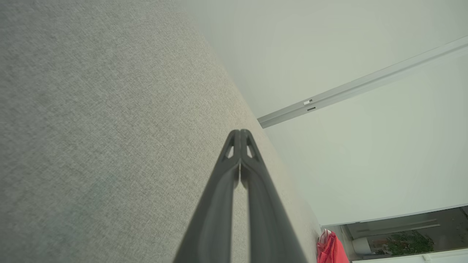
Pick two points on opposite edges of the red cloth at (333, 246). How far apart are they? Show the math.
True span ≈ 7.1 cm
Opposite edges: (317, 246), (342, 246)
Span in pixels = 342 - 317 = 25 px
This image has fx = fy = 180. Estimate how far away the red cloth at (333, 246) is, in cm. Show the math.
Distance = focal length * true span / span in pixels = 180 * 7.1 / 25 = 51.1 cm
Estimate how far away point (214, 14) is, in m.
0.62
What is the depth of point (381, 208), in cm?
105.2
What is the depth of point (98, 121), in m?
0.14
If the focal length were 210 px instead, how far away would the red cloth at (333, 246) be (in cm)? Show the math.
Distance = focal length * true span / span in pixels = 210 * 7.1 / 25 = 59.6 cm
